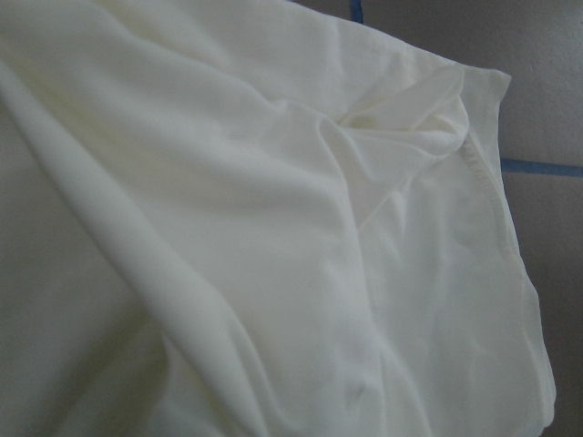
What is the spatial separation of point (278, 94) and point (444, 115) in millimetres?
124

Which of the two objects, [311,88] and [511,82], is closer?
[311,88]

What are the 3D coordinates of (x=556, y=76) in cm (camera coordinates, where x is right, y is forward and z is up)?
(24.5, 39.2, 13.4)

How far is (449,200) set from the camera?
0.281 m

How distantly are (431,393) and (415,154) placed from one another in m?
0.146

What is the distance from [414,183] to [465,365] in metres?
0.125

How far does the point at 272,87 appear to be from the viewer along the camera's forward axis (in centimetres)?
21.2

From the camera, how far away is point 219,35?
7.84 inches

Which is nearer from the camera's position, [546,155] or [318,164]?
[318,164]

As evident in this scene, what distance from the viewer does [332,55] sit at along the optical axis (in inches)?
9.19

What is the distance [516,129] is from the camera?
345mm

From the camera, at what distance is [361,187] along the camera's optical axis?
236mm

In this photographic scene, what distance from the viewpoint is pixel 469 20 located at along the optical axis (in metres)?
0.325

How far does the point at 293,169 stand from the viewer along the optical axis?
0.208 metres

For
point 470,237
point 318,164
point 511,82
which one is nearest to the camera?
point 318,164

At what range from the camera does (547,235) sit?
35.4 centimetres

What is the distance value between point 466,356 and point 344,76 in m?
0.195

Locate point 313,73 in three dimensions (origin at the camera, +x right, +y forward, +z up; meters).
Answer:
(0.012, 0.226, 0.079)

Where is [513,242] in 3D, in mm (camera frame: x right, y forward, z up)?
(164, 314, -16)

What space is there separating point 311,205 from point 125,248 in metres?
0.091

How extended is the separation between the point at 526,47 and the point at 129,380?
397 millimetres

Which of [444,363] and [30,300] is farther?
[444,363]

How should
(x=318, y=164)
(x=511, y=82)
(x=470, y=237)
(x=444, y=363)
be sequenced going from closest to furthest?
(x=318, y=164)
(x=444, y=363)
(x=470, y=237)
(x=511, y=82)
